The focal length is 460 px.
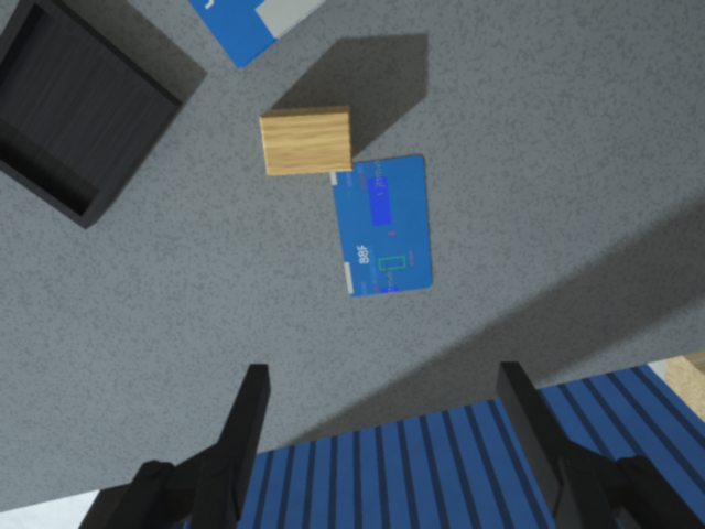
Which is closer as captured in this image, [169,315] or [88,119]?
[88,119]

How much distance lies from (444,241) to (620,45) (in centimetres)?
13.8

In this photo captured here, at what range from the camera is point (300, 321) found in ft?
1.00

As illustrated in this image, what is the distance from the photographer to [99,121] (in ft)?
0.82

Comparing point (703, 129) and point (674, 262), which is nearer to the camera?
point (703, 129)

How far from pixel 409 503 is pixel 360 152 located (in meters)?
0.52

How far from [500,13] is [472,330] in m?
0.19

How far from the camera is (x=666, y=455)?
22.29 inches

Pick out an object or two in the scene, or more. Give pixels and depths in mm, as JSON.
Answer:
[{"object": "block", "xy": [306, 140], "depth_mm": 229}, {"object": "card", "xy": [383, 225], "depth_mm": 278}, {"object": "tray", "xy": [73, 110], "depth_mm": 247}]

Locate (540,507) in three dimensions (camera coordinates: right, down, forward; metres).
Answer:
(0.228, 0.295, 0.554)

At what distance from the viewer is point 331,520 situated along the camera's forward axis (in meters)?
0.62

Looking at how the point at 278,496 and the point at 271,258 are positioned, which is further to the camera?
the point at 278,496

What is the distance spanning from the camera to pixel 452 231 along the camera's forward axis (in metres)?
0.28

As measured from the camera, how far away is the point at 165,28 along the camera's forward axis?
234 millimetres

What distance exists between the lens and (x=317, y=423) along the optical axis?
1.126 ft

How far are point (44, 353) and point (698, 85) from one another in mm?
436

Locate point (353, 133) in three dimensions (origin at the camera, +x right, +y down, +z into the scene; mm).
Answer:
(0, -73, 256)

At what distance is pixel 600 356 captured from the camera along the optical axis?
0.32 meters
